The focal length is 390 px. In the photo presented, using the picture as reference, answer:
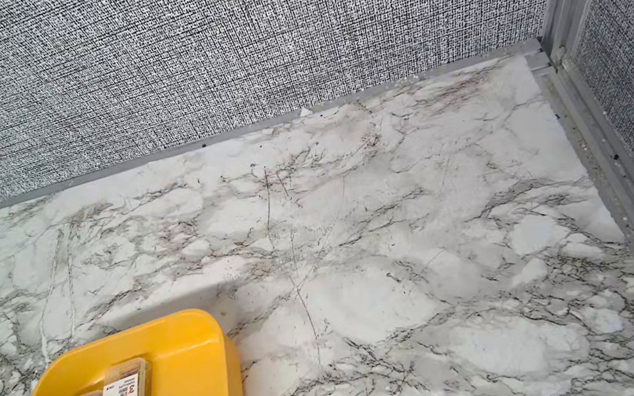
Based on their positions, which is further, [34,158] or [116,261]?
[34,158]

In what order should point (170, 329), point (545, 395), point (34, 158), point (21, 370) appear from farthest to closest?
point (34, 158) > point (21, 370) > point (170, 329) > point (545, 395)

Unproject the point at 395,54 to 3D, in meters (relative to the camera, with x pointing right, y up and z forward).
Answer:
(0.119, 0.205, 0.607)

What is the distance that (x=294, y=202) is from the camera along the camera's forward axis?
1.805 ft

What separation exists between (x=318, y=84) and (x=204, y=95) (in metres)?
0.186

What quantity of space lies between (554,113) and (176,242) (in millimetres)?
546

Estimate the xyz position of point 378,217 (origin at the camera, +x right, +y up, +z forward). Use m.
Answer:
(0.078, -0.023, 0.502)

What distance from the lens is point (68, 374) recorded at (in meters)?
0.454

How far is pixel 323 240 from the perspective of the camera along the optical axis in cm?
50.6

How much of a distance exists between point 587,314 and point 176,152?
0.615m

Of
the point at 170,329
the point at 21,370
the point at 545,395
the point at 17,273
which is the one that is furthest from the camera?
the point at 17,273

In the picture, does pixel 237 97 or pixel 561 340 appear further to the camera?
pixel 237 97

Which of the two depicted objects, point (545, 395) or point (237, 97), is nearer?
point (545, 395)

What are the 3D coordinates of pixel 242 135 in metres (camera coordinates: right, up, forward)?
(-0.126, 0.097, 0.652)

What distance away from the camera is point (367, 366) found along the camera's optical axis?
0.411m

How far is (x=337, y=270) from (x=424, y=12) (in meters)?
0.362

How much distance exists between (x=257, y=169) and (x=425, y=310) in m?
0.317

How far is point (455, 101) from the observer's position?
0.565 metres

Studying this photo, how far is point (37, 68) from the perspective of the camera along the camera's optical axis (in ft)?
1.851

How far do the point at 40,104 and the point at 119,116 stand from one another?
0.379 ft

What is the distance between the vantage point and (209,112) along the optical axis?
0.655 meters

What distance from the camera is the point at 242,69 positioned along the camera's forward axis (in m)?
0.603

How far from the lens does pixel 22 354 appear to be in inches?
21.37
